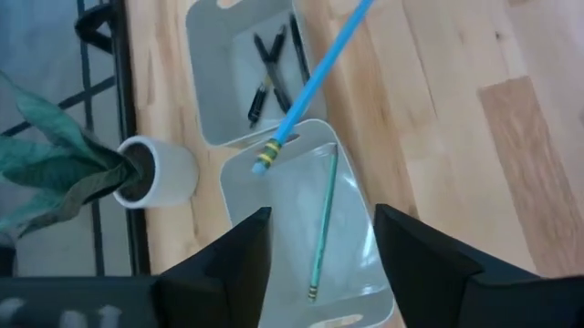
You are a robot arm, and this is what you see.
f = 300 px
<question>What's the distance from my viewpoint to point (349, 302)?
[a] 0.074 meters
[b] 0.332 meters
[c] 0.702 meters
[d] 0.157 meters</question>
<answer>b</answer>
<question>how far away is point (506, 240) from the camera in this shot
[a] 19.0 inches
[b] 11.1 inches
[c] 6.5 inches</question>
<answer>b</answer>
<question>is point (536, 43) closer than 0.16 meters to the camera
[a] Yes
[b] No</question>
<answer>b</answer>
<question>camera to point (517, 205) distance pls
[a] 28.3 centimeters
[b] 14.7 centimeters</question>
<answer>a</answer>
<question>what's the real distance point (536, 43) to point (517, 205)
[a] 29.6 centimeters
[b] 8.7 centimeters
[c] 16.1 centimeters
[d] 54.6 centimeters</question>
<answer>c</answer>
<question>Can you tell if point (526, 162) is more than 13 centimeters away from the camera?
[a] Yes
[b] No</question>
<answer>a</answer>
